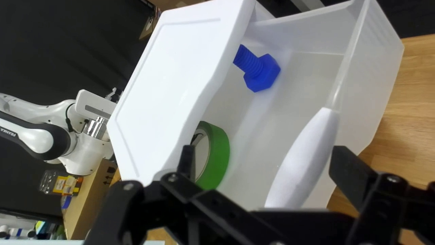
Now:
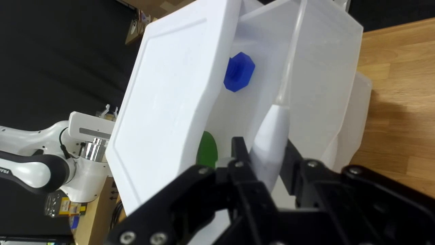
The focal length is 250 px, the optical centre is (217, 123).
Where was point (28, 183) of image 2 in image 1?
[32, 148]
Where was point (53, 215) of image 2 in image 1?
[47, 192]
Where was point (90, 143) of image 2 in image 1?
[93, 120]
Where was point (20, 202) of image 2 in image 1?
[17, 176]
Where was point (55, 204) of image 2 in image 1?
[51, 182]
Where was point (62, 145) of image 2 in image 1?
[67, 118]
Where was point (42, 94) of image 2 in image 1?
[54, 76]
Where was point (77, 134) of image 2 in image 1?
[83, 111]
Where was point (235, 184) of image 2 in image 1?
on the gripper
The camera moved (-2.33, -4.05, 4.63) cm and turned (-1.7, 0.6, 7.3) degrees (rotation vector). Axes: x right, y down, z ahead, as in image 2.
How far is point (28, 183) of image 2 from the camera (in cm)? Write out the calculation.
Same point in image 1: (32, 148)
Lens distortion: small
Without the rotation = (32, 148) rotated by (1.7, -0.6, -7.3) degrees = (33, 164)
Disparity in y = 164 - 183 = -19 px
Pixels from centre = 164 - 123 = 41 px
Depth = (focal length * move down - pixels from centre * move ahead) / disparity = (250 * (-4.05) - 41 * 4.63) / (-19) = (-1012.5 - 189.83) / (-19) = -1202.33 / (-19) = 63.3 cm
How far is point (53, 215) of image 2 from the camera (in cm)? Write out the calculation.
Same point in image 1: (47, 192)
Lens distortion: small
Without the rotation = (47, 192) rotated by (1.7, -0.6, -7.3) degrees = (54, 206)
Disparity in y = 206 - 215 = -9 px, too small to triangulate
Depth by eye ≈ 141.6 cm
